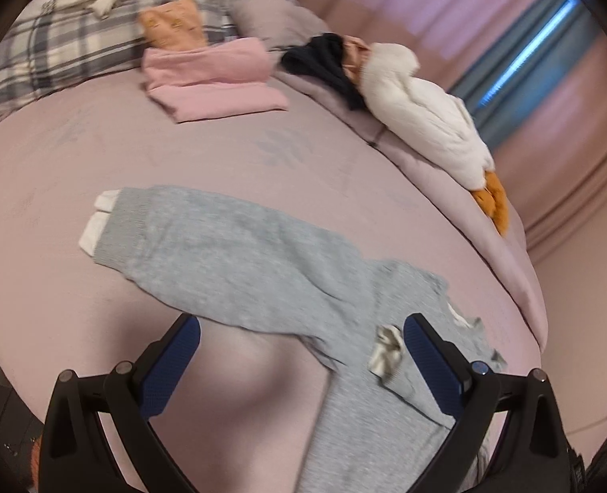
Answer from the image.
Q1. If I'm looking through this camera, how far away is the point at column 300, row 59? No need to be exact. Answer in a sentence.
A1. Relative to the camera, the point at column 300, row 59 sits at a depth of 49 cm.

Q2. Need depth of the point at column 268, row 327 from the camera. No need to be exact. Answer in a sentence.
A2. The image puts the point at column 268, row 327 at a depth of 21 cm.

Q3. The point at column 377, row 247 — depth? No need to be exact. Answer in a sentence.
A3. The scene depth at the point at column 377, row 247 is 35 cm.

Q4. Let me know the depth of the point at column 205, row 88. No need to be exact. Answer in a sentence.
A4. The distance between the lens and the point at column 205, row 88 is 33 cm.

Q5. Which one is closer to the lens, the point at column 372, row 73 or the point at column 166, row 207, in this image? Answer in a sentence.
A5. Between the point at column 372, row 73 and the point at column 166, row 207, the one closer to the camera is the point at column 166, row 207.

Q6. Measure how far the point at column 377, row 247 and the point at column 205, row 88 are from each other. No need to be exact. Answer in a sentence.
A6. As the crow flies, the point at column 377, row 247 to the point at column 205, row 88 is 39 cm.

